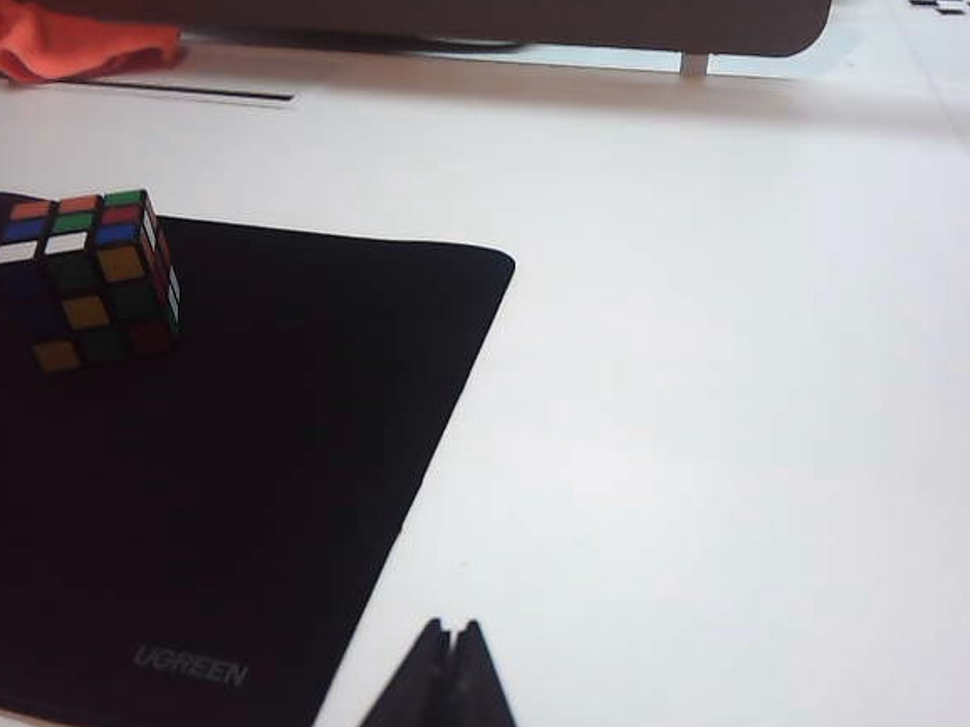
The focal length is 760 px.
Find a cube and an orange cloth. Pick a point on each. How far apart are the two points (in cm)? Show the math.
Cube: at (84, 274), depth ≈ 31.8 cm
Orange cloth: at (36, 44), depth ≈ 66.9 cm
Difference across the image ≈ 34.5 cm
Depth difference = 66.9 - 31.8 = 35.1 cm
Total distance = sqrt(difference across the image^2 + depth difference^2) = sqrt(34.5^2 + 35.1^2) = 49.2 cm
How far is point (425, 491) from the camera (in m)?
0.288
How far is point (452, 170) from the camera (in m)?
0.519
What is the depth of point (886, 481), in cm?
29.2
